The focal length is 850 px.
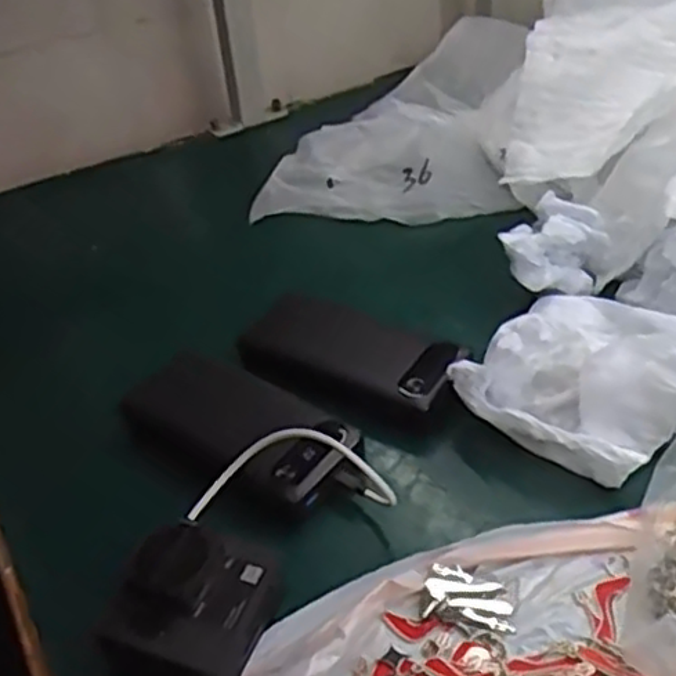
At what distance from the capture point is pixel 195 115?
1080 millimetres

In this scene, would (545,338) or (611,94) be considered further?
(611,94)

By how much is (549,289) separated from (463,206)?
163mm

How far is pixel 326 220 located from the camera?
2.590 feet

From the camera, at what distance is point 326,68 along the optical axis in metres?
1.094

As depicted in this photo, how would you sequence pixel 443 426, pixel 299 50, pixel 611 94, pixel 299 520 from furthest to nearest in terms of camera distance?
pixel 299 50
pixel 611 94
pixel 443 426
pixel 299 520

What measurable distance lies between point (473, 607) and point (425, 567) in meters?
0.034

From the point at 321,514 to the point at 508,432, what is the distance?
0.412 feet

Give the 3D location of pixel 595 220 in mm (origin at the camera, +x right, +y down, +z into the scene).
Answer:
(192, -87, 627)

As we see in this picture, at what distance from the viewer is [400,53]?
1121mm

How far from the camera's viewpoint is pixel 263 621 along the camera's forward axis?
448 millimetres

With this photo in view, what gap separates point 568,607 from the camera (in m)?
0.445

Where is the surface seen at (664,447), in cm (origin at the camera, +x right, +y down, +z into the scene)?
(19.7, 6.6, 51.0)

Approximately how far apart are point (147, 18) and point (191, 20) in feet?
0.165

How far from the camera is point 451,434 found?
0.558 m

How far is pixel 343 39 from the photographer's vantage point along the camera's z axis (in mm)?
1082

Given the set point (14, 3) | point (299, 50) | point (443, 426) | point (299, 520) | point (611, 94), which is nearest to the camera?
point (299, 520)

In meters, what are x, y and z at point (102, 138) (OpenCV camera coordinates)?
(-0.283, -0.240, 1.031)

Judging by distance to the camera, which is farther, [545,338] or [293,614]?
[545,338]

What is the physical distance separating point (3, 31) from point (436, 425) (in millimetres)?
618

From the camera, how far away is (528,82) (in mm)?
672

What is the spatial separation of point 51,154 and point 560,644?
0.818 metres

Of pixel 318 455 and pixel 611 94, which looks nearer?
pixel 318 455
